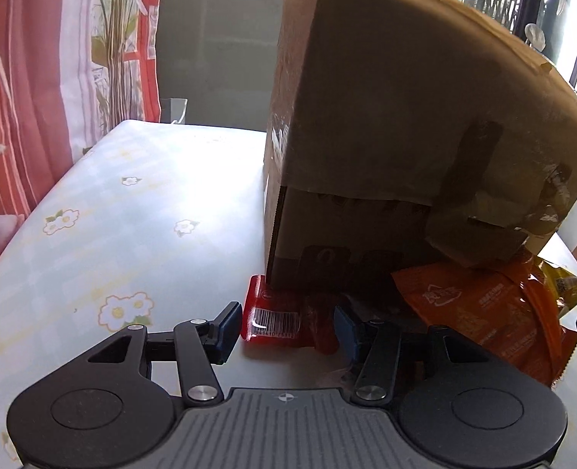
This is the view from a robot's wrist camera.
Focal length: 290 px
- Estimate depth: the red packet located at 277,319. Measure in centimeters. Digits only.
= 19.9
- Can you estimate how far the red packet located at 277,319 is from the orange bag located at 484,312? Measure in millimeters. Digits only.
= 137
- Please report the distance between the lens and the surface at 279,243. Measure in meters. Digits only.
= 0.189
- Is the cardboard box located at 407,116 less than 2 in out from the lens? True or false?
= false
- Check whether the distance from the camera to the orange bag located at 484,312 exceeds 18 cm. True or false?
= false
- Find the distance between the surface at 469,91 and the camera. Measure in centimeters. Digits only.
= 11.4
